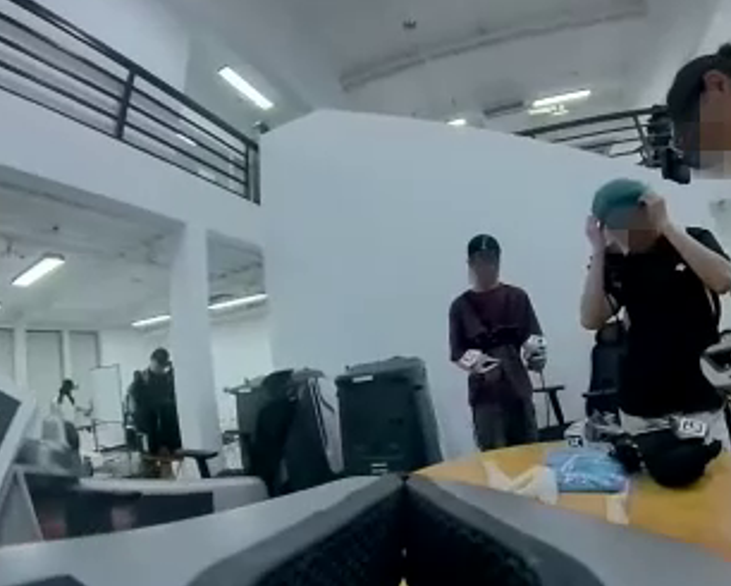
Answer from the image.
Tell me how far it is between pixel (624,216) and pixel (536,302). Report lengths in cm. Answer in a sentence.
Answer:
The estimated distance from pixel (536,302) to pixel (624,216) is 160 cm.
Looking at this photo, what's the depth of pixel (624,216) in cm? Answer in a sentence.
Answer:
Pixel (624,216) appears at a camera distance of 92 cm.
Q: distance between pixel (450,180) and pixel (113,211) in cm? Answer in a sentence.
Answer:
The direct distance between pixel (450,180) and pixel (113,211) works out to 260 cm.
